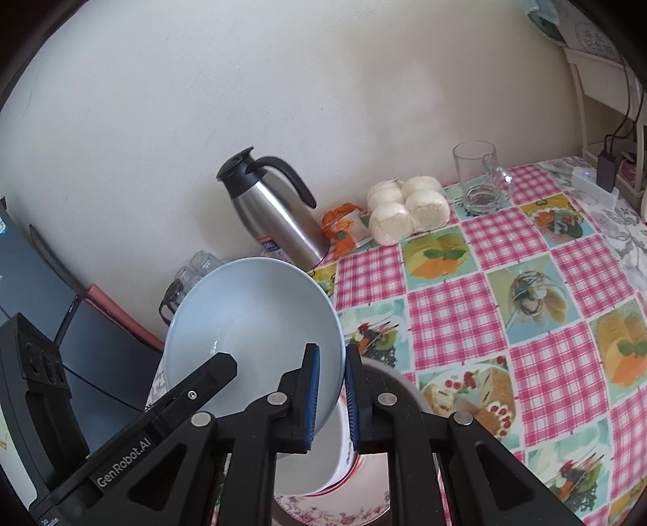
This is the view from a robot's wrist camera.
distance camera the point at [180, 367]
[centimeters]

~13.5 cm.

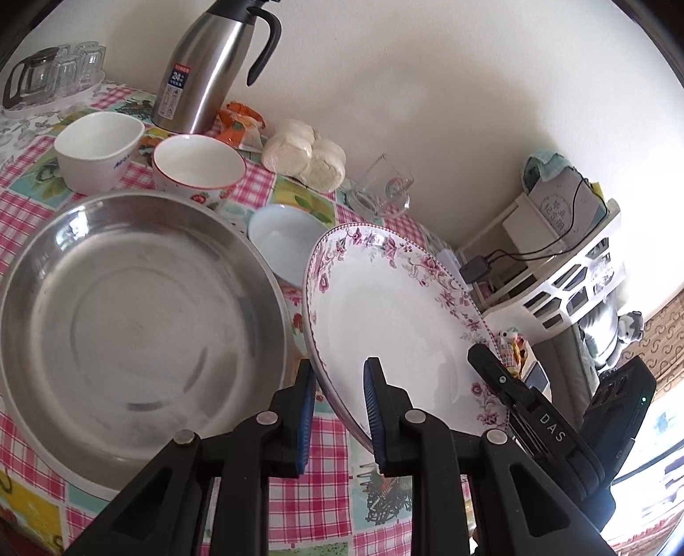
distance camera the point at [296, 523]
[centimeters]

~15.2 cm.

